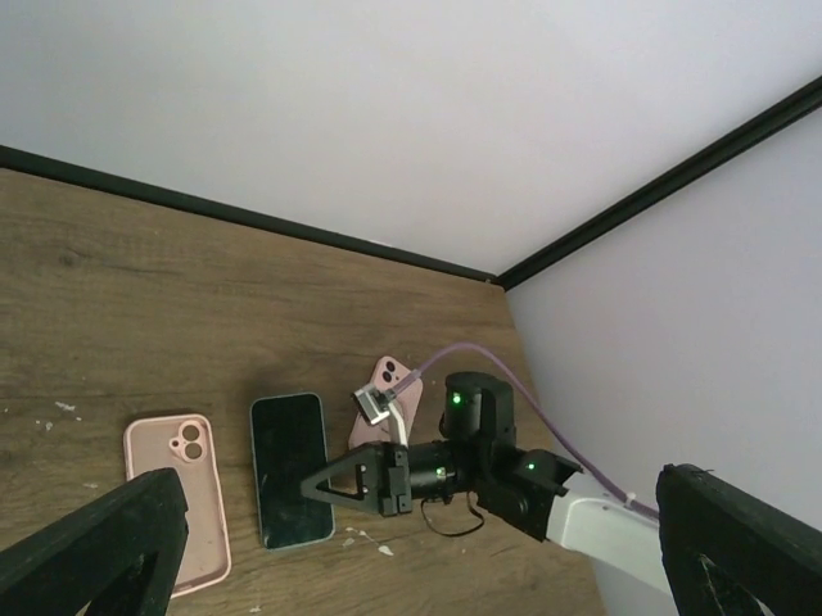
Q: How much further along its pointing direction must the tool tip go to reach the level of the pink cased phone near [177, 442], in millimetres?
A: ~306 mm
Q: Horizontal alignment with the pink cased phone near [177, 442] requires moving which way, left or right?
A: left
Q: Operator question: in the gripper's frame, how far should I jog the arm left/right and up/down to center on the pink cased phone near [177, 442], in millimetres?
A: left 226 mm; down 239 mm
